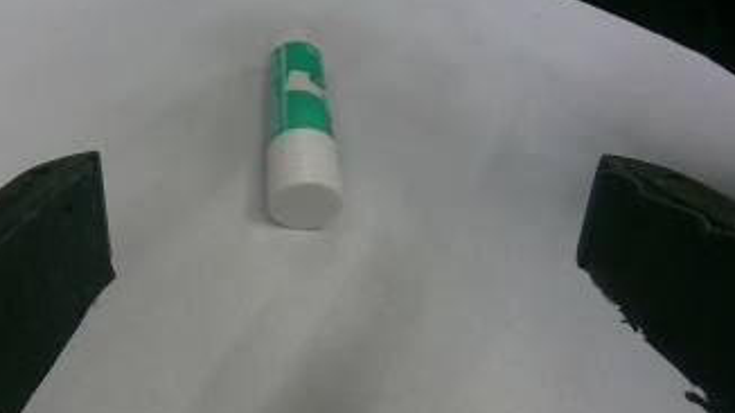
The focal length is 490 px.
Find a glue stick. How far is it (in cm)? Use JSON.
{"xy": [305, 199], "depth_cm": 16.4}
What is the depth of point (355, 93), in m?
0.238
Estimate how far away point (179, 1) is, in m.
0.264
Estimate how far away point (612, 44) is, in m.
0.337
